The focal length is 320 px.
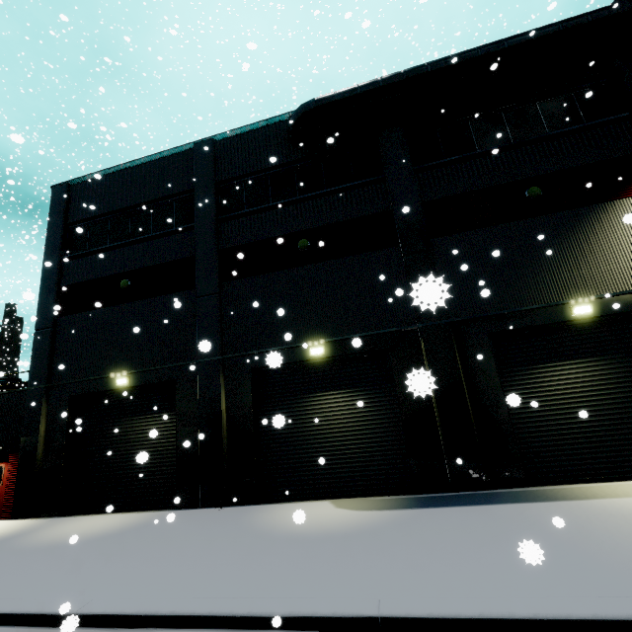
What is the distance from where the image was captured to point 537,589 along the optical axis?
14.5ft

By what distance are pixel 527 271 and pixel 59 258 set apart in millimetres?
19261

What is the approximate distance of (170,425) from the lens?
11992 millimetres

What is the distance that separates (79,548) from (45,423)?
6.99m

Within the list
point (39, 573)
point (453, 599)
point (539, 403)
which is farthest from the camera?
point (539, 403)

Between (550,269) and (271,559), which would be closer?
(271,559)

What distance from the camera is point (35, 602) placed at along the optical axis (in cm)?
565

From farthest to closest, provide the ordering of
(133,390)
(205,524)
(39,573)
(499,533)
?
1. (133,390)
2. (205,524)
3. (39,573)
4. (499,533)

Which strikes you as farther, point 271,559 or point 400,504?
point 400,504

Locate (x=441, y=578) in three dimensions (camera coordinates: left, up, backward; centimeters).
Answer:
(-197, -410, -495)

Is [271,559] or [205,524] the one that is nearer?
[271,559]

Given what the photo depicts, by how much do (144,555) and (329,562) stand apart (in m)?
4.45

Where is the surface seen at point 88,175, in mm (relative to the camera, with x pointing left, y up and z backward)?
(11137, 6885, -15461)

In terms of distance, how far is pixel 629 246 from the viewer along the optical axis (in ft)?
31.4

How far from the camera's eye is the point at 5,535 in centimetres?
1009

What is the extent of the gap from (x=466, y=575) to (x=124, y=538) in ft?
27.9

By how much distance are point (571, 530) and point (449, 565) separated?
8.68 ft

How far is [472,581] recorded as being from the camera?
188 inches

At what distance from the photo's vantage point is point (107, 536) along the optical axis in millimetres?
8797

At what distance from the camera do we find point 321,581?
528cm

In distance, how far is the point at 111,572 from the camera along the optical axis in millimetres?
6574

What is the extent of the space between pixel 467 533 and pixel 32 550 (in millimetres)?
10982

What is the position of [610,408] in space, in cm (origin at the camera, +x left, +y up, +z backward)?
(-840, -263, -901)
